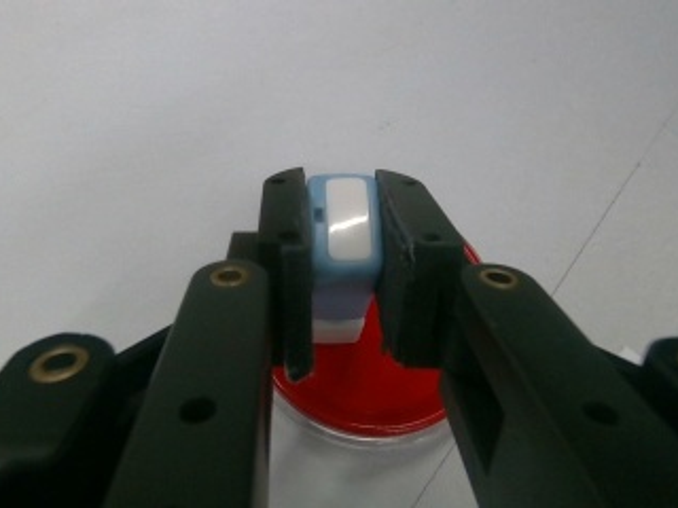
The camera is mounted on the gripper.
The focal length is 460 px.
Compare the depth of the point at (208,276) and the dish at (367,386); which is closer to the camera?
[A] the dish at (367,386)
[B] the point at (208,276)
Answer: B
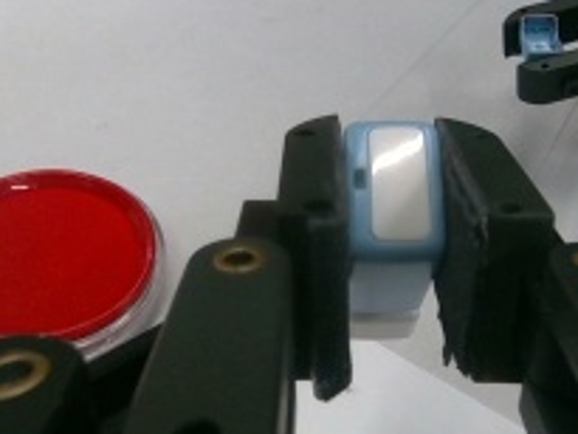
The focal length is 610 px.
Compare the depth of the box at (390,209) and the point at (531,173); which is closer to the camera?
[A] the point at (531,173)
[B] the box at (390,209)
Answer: B
